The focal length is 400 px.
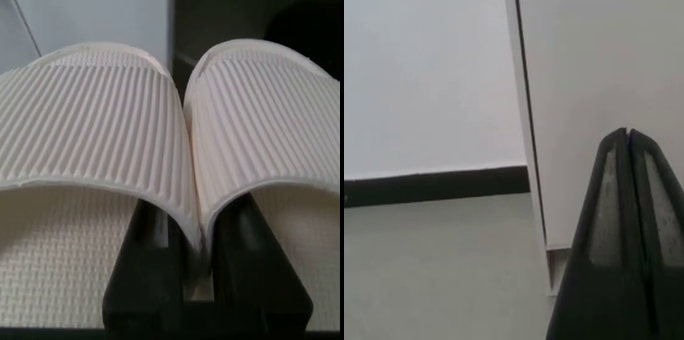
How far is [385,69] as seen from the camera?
2.477 ft

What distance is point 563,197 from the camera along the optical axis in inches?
21.15

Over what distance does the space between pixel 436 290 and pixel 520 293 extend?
155 mm

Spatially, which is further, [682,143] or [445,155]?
[445,155]

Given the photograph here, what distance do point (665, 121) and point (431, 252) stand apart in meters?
0.558

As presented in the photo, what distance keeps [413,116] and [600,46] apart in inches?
19.56

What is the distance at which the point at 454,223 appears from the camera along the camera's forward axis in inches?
34.93

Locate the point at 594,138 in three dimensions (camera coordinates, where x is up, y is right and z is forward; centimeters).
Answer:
(3.8, 9.6, 47.4)

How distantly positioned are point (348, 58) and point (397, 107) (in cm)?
11.3

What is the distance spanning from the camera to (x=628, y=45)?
1.306 feet

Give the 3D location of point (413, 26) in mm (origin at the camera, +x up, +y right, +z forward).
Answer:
(236, -160, 700)

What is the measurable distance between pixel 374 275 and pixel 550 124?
0.541 m

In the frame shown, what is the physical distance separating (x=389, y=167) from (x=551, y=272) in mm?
407

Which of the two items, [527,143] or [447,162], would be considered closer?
[527,143]

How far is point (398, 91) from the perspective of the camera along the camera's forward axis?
780 mm

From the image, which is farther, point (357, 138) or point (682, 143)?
point (357, 138)

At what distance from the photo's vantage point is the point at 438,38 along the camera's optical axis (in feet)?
2.334

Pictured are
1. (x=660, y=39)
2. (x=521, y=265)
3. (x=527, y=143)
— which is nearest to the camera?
(x=660, y=39)

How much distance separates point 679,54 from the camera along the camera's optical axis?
0.405 m

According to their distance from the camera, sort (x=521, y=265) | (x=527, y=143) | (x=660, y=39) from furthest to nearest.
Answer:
(x=521, y=265) → (x=527, y=143) → (x=660, y=39)

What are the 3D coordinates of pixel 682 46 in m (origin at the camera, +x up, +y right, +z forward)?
(0.131, 0.176, 0.399)

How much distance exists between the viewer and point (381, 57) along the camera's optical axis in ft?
2.427

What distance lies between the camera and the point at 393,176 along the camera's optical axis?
0.904m
